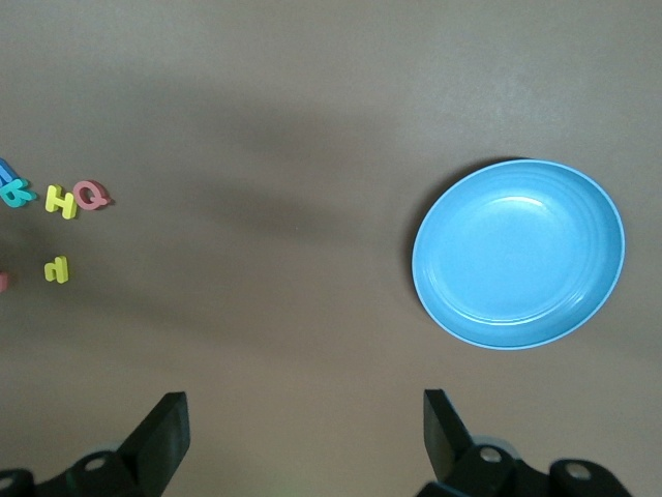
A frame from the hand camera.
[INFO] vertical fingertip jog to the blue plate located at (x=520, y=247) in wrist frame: Up: 3.4 cm
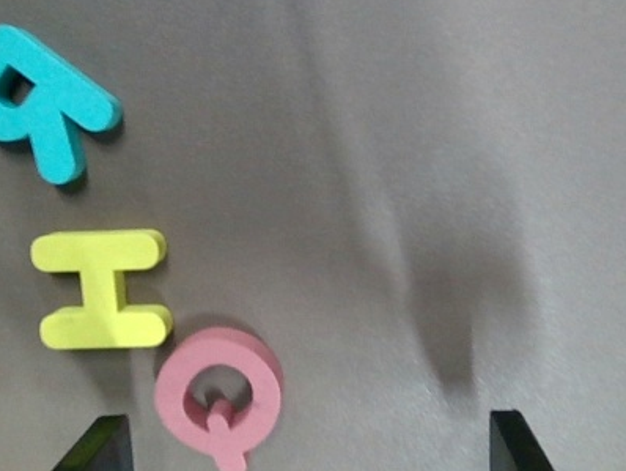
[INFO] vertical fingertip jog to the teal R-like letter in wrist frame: Up: 8.4 cm
